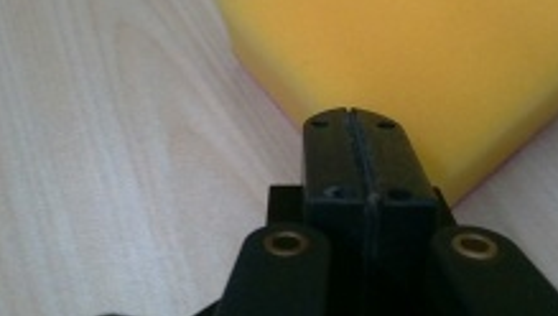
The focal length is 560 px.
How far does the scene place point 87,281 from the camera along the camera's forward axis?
0.143 metres

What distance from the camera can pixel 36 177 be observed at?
15.8 cm

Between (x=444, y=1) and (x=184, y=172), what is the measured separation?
7.8 centimetres

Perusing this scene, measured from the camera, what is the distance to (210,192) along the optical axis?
0.473 ft

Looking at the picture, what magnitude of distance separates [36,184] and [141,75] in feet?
0.138

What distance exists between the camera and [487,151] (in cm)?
10.8

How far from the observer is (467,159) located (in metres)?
0.102

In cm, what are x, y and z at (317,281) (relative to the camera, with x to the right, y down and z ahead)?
(0.4, 1.4, 6.5)

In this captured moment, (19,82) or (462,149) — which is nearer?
(462,149)

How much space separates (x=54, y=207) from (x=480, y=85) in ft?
0.372

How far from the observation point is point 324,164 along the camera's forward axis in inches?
3.19

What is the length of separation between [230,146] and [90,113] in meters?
0.045

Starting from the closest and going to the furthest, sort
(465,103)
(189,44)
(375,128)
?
(375,128), (465,103), (189,44)

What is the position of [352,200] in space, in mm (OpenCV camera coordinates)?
(10, 5, 73)

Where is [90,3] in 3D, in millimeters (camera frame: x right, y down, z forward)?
(-61, -50, 176)

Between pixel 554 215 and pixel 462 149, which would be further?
pixel 554 215

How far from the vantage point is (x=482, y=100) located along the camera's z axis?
107 millimetres

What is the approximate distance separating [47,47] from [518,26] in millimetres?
138

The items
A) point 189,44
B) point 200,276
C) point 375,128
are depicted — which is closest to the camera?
point 375,128

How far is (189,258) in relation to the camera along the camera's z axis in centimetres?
13.9

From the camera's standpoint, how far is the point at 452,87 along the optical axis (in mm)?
105

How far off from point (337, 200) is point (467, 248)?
0.058ft
